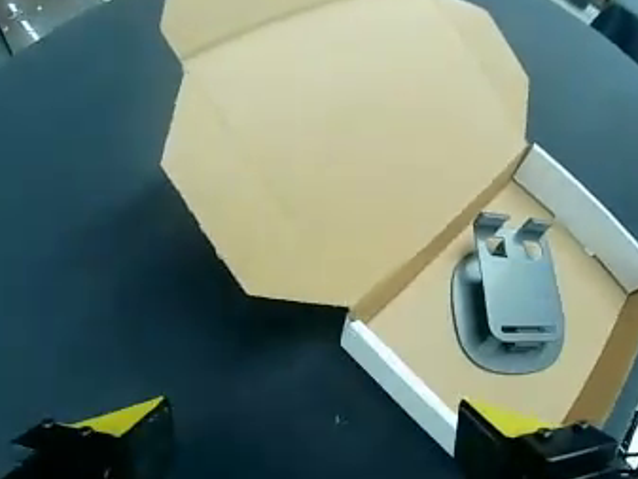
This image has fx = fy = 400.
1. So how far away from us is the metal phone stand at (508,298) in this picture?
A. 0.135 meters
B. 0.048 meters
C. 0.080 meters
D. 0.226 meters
D.
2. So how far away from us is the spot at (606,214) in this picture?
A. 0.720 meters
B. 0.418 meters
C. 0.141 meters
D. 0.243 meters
D.
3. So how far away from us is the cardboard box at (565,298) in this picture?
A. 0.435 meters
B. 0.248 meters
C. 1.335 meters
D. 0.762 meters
B.
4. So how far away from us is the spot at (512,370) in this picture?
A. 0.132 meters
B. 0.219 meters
B.
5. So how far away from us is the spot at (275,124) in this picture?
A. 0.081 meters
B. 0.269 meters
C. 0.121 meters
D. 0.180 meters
D.
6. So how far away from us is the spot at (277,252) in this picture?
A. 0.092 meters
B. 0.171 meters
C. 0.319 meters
B.
